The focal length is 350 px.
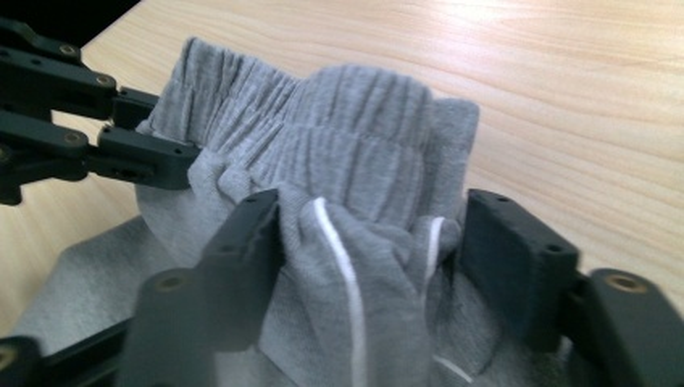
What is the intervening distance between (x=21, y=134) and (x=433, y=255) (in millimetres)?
141

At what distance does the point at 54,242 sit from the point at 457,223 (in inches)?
10.07

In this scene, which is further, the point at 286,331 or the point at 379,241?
the point at 286,331

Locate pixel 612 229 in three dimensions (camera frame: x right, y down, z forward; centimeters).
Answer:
(10.5, 1.4, 13.4)

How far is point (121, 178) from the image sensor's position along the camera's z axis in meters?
0.134

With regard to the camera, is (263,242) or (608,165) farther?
(608,165)

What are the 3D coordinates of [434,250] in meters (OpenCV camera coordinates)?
(0.026, 0.016, 0.096)

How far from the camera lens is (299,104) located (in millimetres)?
127

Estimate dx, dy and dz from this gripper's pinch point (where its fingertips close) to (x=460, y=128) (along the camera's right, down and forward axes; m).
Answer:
(0.032, -0.031, 0.006)

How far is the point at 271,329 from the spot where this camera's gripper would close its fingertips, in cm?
4.9

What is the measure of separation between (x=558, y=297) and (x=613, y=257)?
8.0 centimetres

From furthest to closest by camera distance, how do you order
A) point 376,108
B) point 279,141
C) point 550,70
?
point 550,70
point 279,141
point 376,108

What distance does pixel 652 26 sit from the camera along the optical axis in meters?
0.177

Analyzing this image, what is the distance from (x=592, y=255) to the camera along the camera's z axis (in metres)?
0.131

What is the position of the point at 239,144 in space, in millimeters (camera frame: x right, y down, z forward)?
(-40, -20, 138)

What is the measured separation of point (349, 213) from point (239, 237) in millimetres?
34

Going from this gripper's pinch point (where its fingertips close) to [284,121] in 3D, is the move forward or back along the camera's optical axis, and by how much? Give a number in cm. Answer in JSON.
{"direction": "forward", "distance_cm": 2.3}

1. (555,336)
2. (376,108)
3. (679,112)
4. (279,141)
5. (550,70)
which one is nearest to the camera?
(555,336)

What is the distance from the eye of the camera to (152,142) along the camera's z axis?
13.1 cm

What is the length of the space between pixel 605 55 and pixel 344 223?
176 millimetres

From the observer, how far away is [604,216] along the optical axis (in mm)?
137

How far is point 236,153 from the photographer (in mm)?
136

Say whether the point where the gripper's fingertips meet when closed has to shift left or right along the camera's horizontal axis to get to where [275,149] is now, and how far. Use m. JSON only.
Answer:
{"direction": "left", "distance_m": 0.033}

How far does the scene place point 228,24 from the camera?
314 millimetres

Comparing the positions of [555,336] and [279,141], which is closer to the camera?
[555,336]

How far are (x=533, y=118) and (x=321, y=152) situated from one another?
12.0 centimetres

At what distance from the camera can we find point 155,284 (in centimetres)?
6.6
